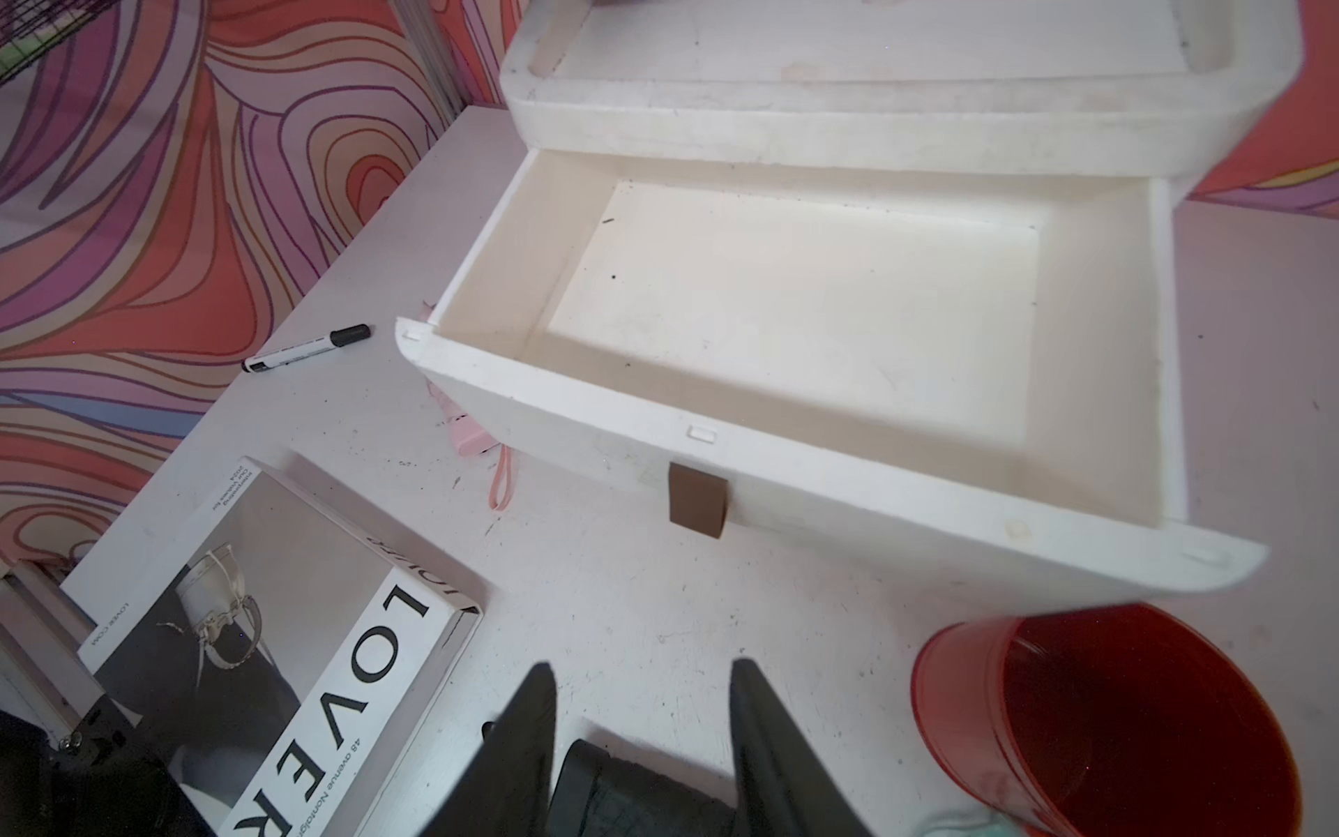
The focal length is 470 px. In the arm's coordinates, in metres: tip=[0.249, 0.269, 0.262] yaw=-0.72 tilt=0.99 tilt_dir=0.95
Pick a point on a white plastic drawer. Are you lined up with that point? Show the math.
White plastic drawer: at (796, 471)
Spot straight below the gripper: (709, 701)
Gap right in the picture ≈ 0.040 m
Gap up in the picture ≈ 0.055 m
Picture right, in the arm's axes = (cos(yaw), sin(yaw)) = (cos(-0.72), sin(-0.72)) = (0.752, -0.659)
Picture up, in the arm's axes = (-sin(yaw), cos(yaw)) = (0.659, 0.752)
Move = gap right × picture right + gap up × picture up = 0.040 × (0.752, -0.659) + 0.055 × (0.659, 0.752) = (0.066, 0.015) m
Target = tip + move = (0.249, 0.269) + (0.066, 0.015) = (0.315, 0.284) m
Length of the move = √(0.066² + 0.015²) = 0.068 m
Lined up (within 0.02 m)? 0.068 ≥ 0.02, so no
